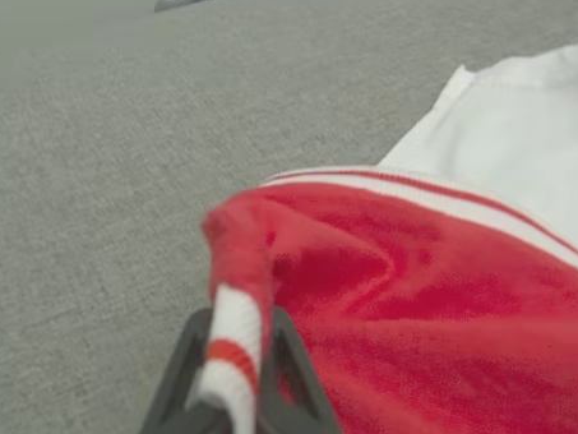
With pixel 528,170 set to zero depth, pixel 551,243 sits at -0.025 m.
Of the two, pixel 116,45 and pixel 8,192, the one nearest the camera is pixel 8,192.
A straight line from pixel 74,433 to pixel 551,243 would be 0.126 m long.
